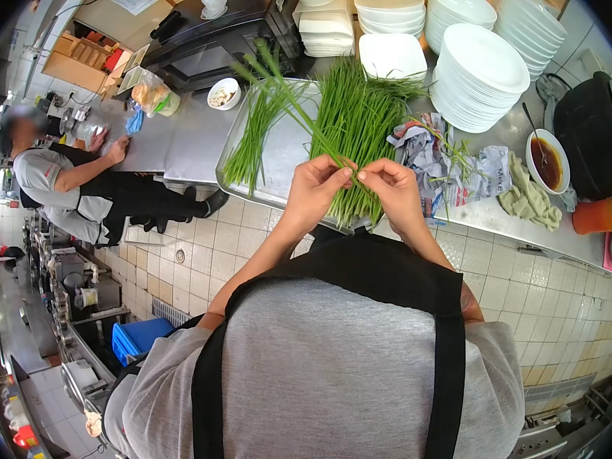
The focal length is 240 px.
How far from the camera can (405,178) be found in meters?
0.293

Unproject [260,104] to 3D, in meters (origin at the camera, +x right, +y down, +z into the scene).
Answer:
(-0.124, -0.350, 0.581)

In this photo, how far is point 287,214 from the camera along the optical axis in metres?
0.306

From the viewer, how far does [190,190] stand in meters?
1.707

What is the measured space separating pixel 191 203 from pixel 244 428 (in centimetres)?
178.0

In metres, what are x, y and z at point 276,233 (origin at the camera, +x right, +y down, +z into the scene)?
(-0.039, 0.005, 0.311)

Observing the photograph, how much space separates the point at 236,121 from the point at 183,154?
233 mm

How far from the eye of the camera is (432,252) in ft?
0.968

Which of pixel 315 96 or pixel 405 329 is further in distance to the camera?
pixel 315 96

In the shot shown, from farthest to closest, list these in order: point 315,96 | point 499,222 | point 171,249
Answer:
point 171,249, point 315,96, point 499,222

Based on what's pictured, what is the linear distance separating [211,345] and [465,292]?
0.361 m

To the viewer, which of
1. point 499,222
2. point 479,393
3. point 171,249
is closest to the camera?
point 479,393

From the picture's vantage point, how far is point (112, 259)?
2.212 meters

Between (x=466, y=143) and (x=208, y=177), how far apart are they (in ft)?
2.305

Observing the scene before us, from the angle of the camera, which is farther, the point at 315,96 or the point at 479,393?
the point at 315,96

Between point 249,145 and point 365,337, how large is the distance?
1.783 feet

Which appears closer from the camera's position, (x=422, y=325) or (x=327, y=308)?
(x=422, y=325)

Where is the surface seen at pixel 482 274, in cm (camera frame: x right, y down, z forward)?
(108.4, 26.3, 113.1)

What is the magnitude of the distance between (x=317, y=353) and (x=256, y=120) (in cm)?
58.5

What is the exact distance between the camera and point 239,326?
203mm

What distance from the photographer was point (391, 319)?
0.188 metres

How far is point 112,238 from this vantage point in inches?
50.92

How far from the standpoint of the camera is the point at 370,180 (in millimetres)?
297
